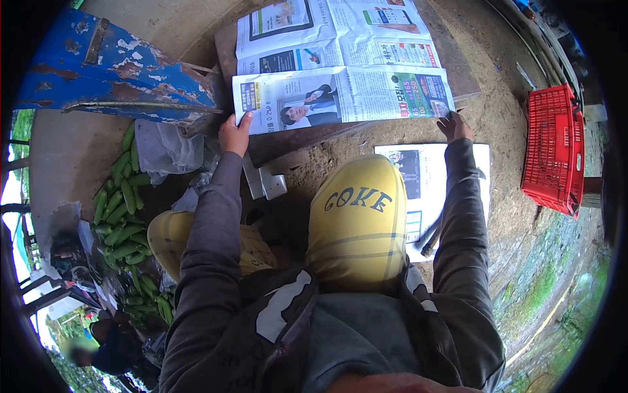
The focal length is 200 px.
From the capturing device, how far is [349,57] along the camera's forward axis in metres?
0.40

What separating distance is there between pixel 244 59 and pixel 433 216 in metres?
0.80

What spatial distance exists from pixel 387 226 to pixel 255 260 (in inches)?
12.29

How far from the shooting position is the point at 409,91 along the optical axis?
393 millimetres

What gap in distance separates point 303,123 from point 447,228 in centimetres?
37.4

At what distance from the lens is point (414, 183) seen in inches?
24.86

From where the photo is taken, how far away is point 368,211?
233 millimetres

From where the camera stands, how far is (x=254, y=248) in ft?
1.68

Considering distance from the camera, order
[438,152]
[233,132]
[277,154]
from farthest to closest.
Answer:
[438,152] > [277,154] > [233,132]

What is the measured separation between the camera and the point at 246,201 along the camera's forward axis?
68.5 centimetres

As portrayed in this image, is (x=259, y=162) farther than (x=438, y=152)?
No

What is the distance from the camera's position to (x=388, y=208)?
9.17 inches

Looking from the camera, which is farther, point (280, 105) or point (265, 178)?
point (265, 178)

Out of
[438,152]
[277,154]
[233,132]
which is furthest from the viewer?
[438,152]

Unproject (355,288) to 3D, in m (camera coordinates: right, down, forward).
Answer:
(0.068, 0.140, 0.282)

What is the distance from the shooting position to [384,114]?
0.40 m

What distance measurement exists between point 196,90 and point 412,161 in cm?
67.4

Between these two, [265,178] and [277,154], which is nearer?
[277,154]

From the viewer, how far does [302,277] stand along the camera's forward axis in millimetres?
320

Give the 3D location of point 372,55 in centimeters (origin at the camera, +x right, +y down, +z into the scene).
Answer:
(15.3, -35.1, 38.9)

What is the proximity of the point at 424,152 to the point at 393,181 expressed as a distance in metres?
0.49

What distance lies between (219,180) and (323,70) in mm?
339

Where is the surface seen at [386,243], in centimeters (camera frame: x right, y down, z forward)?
(9.9, 5.9, 24.6)
